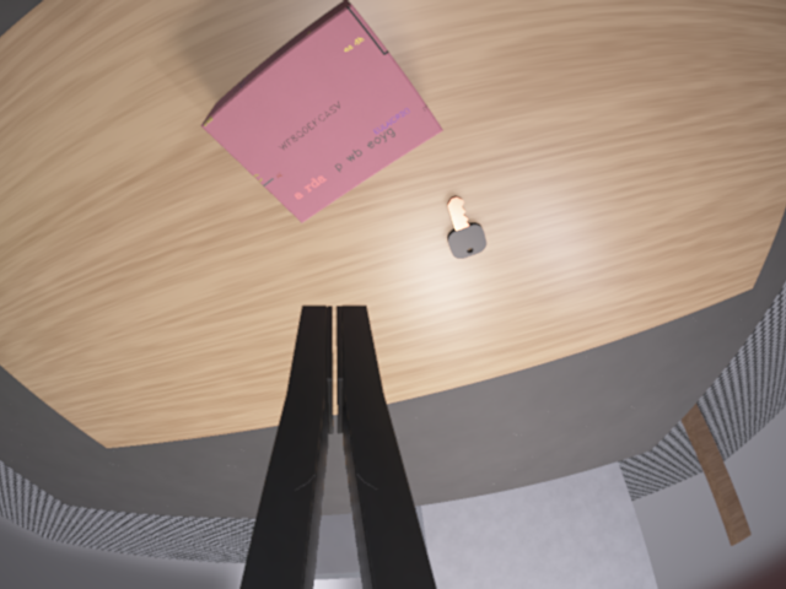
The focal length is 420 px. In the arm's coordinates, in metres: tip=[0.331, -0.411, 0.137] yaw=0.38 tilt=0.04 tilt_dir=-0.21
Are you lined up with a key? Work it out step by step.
Key: at (464, 232)
Spot straight below the gripper: (327, 189)
Error right in the picture: about 0.072 m
Error up in the picture: about -0.041 m
Picture right, in the arm's axes = (cos(yaw), sin(yaw)) = (cos(0.38), sin(0.38)) = (0.929, 0.371)
Picture up, in the arm's axes = (-sin(yaw), cos(yaw)) = (-0.371, 0.929)
Move = error right * picture right + error up * picture up = 0.072 * (0.929, 0.371) + (-0.041) * (-0.371, 0.929) = (0.082, -0.011) m
Target = tip + move = (0.331, -0.411) + (0.082, -0.011) = (0.413, -0.422) m
Length of the move = sqrt(0.082^2 + (-0.011)^2) = 0.083 m
Lined up (within 0.02 m)? 0.083 >= 0.02, so no
